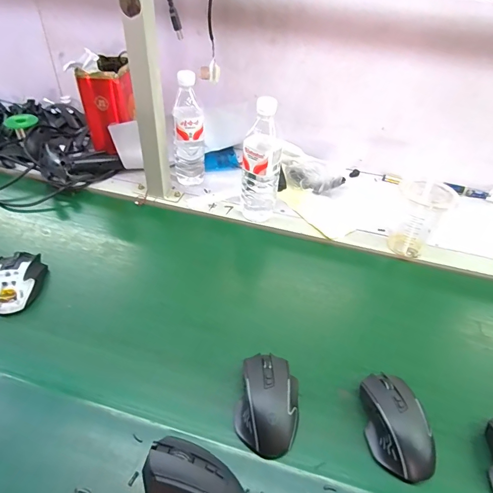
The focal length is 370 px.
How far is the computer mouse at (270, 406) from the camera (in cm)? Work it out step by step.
Endpoints: (277, 356), (261, 457)
Physical size ≈ 12.2 cm
Size in pixels = sqrt((277 - 261)^2 + (457 - 356)^2) = 102 px
Depth = focal length * physical size / size in pixels = 370 * 12.2 / 102 = 44.3 cm
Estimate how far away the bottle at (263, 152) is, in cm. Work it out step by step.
Endpoints: (264, 96), (259, 222)
Physical size ≈ 22.8 cm
Size in pixels = sqrt((264 - 259)^2 + (222 - 96)^2) = 126 px
Depth = focal length * physical size / size in pixels = 370 * 22.8 / 126 = 67.0 cm
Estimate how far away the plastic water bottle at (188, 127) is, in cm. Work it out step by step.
Endpoints: (185, 70), (191, 186)
Physical size ≈ 23.4 cm
Size in pixels = sqrt((191 - 185)^2 + (186 - 70)^2) = 116 px
Depth = focal length * physical size / size in pixels = 370 * 23.4 / 116 = 74.6 cm
